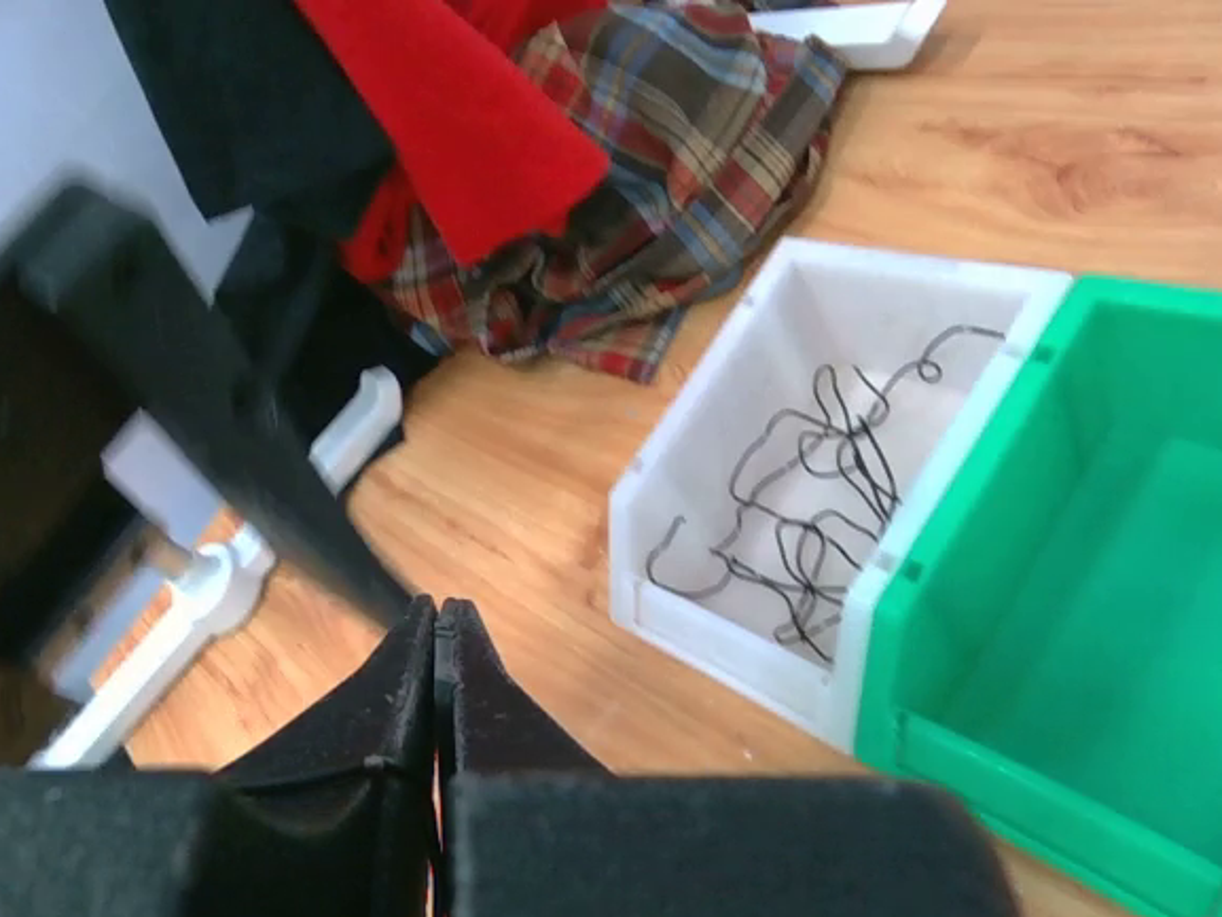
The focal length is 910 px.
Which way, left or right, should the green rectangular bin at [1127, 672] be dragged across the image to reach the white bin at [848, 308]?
left
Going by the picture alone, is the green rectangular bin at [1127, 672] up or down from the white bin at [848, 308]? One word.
down
